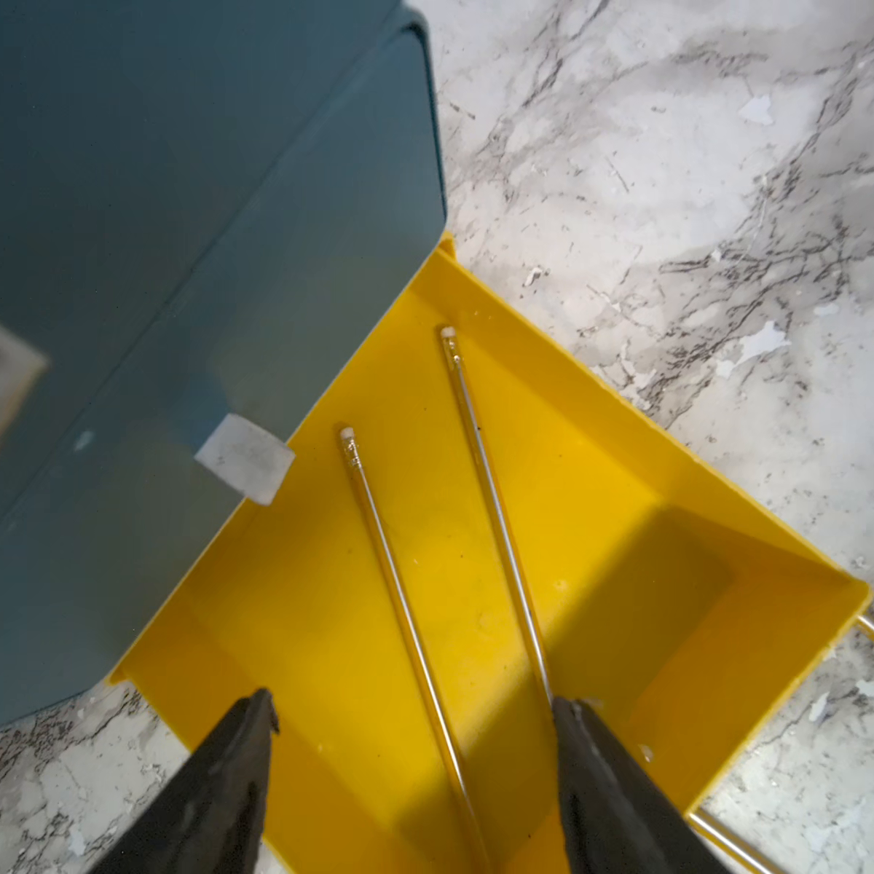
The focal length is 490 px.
**Determine whether the yellow drawer at column 684, row 606 is positioned to the right of the gripper in the frame. Yes or no?**
yes

**Along the approach vector, what's the offset from the TCP to the yellow drawer at column 684, row 606? Measure in centimeters. Tell me briefly.**
Approximately 9.3 centimetres.

